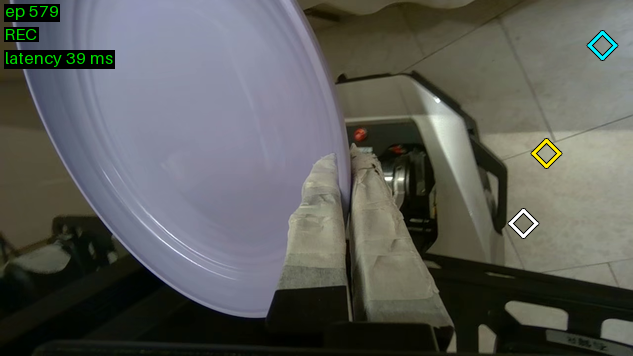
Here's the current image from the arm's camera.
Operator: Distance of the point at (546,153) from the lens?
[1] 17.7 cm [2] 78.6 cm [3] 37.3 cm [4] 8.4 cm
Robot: 2
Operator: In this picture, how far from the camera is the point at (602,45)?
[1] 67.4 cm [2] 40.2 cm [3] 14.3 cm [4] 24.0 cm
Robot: 1
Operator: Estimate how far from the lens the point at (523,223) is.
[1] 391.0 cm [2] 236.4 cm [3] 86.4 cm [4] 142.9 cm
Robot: 3
